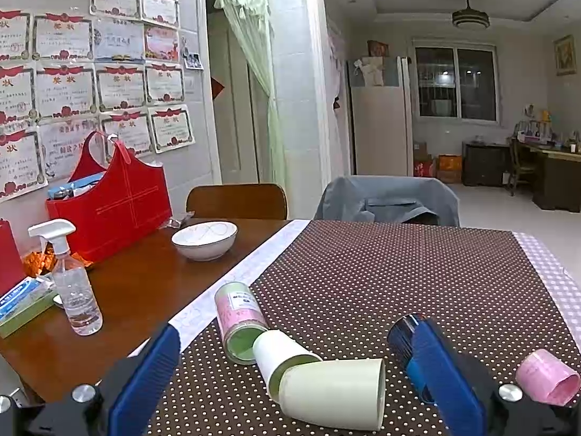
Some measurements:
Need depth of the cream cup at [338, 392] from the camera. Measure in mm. 284
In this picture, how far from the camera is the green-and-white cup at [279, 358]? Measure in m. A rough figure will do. 0.35
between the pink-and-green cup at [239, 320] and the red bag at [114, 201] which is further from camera red bag
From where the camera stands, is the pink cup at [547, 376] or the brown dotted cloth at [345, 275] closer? pink cup
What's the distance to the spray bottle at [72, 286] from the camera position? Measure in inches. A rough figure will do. 19
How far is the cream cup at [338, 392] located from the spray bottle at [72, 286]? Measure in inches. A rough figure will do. 19
